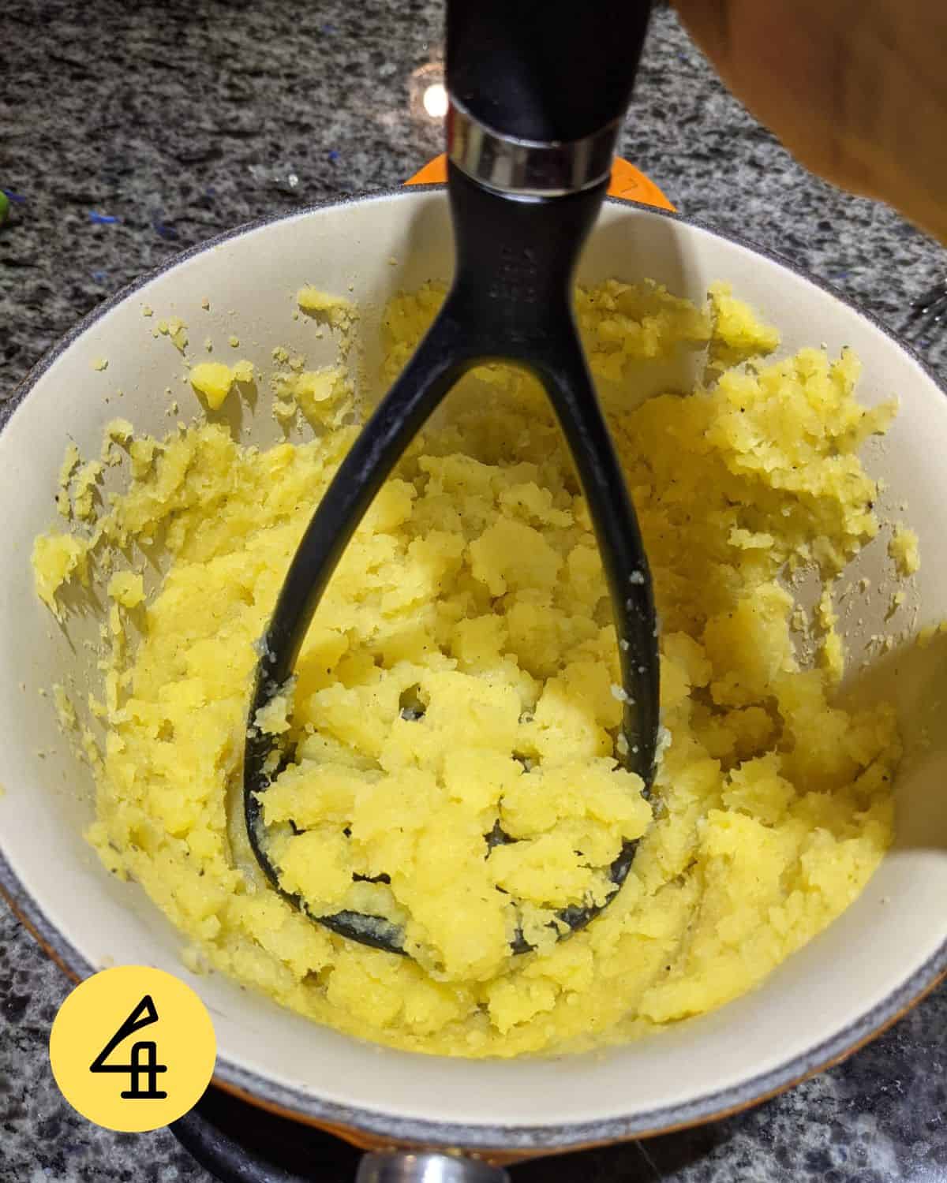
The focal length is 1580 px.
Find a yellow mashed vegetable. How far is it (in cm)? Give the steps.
Position in the image: (502, 695)
Opposite edges: (99, 814), (875, 530)
Size in the image = sqrt((875 - 99)^2 + (814 - 530)^2) = 826 px
Physical size: about 16.5 cm
Depth = focal length * physical size / size in the image = 1580 * 16.5 / 826 = 31.6 cm
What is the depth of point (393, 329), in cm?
33.4
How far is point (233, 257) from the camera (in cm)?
31.1
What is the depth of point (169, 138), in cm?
40.7
